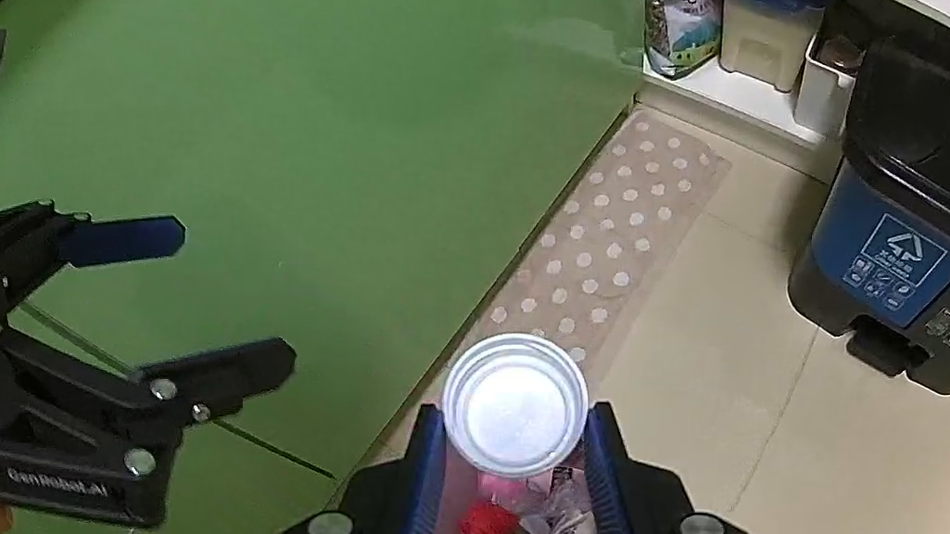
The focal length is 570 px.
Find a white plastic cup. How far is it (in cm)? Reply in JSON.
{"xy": [513, 406], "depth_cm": 12.4}
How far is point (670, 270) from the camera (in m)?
0.88
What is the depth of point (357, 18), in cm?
38.3
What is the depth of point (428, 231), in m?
0.62
